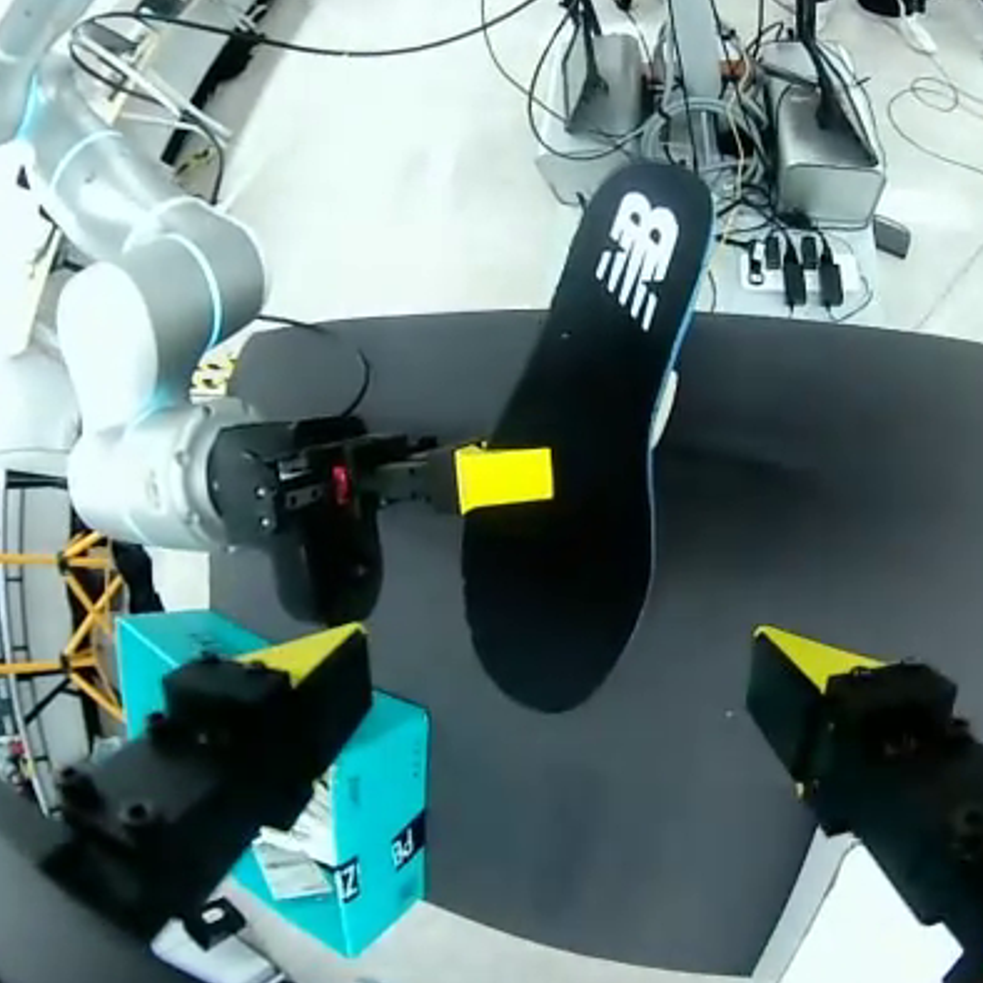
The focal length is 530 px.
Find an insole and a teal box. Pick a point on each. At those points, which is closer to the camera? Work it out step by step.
Insole: at (555, 570), depth ~ 23.1 cm
Teal box: at (377, 774), depth ~ 39.5 cm
Compare the depths: 23.1 < 39.5
Answer: insole
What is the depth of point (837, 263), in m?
0.976
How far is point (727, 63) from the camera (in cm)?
88.0
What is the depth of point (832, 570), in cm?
38.8
